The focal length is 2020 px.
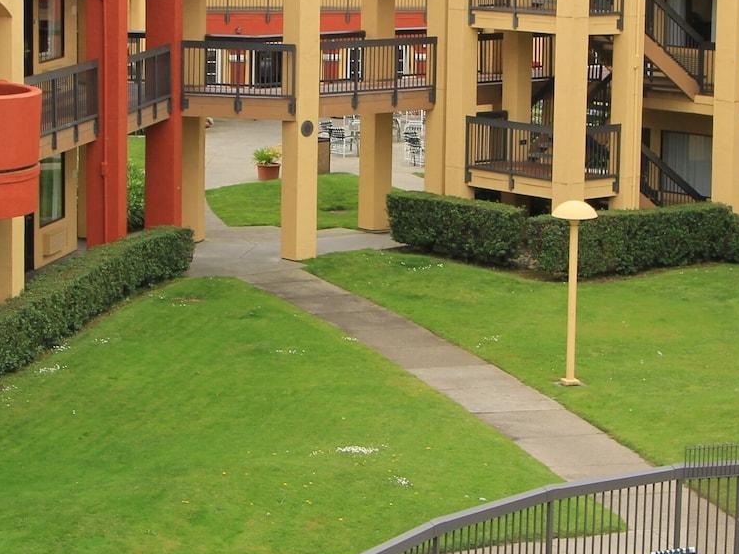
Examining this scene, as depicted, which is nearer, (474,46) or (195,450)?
(195,450)

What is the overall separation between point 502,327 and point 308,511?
11162mm

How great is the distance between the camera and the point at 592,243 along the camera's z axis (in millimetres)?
40057

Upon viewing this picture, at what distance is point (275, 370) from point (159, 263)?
6.70 metres

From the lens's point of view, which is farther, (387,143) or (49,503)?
(387,143)

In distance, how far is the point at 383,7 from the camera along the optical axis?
44104 millimetres

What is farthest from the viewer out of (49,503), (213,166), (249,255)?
(213,166)

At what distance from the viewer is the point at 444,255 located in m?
42.1

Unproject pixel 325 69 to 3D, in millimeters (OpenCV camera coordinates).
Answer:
(-917, -4324, 42000)

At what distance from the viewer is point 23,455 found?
27.2 m

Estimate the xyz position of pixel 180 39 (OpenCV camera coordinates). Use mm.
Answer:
(-3850, -4834, 40982)

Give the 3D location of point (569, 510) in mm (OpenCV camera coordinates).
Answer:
(2272, 2646, 23212)

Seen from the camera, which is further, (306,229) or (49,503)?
(306,229)

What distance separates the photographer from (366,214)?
45.3 meters

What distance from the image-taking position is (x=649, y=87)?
4430 cm

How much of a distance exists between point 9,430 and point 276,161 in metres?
25.8

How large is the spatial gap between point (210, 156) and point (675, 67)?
18980 mm

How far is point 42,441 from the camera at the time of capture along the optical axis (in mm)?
27830

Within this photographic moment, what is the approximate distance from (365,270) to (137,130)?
5.36 m

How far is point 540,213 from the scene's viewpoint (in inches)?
1722

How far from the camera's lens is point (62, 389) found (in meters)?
30.4

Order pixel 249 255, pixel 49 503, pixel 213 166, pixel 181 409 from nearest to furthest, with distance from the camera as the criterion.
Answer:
pixel 49 503
pixel 181 409
pixel 249 255
pixel 213 166

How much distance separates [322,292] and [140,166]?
16.5m
